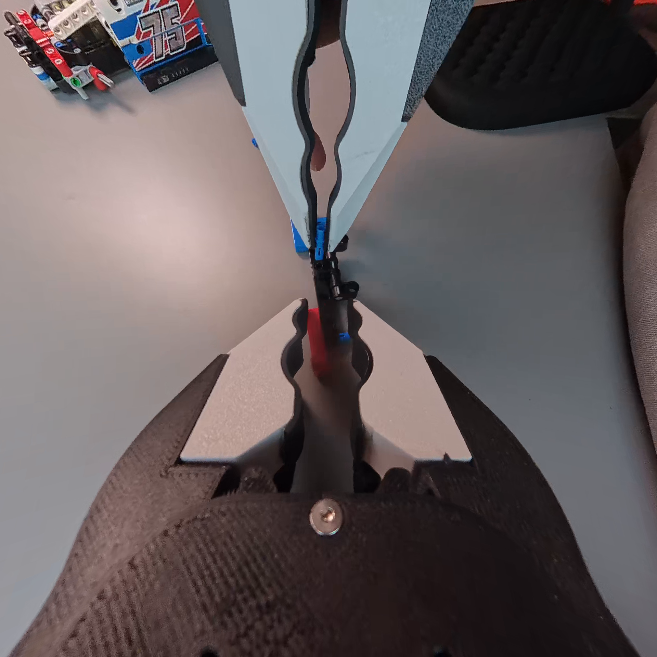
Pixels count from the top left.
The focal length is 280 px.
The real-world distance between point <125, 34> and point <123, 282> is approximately 196 mm.
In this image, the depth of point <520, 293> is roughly 167 mm.
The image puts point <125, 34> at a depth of 207 mm.
